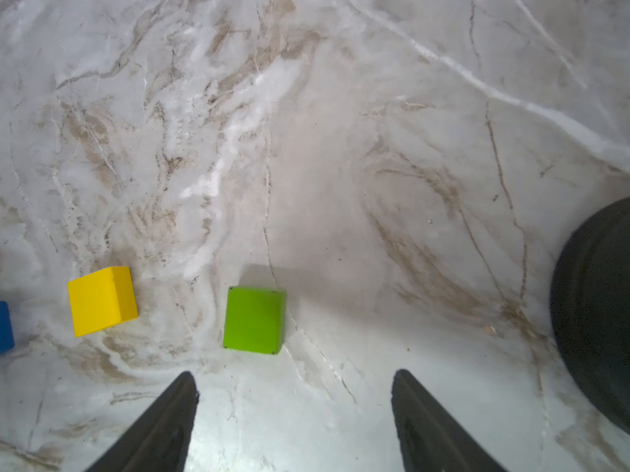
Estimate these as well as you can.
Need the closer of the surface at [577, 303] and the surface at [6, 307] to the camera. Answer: surface at [577, 303]
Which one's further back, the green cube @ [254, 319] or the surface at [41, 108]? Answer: surface at [41, 108]
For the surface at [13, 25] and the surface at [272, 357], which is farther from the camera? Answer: surface at [13, 25]
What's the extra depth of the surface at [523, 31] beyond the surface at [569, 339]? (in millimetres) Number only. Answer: 27
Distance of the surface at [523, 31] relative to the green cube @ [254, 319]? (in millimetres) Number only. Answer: 213
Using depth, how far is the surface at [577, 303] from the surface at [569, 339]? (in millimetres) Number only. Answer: 17
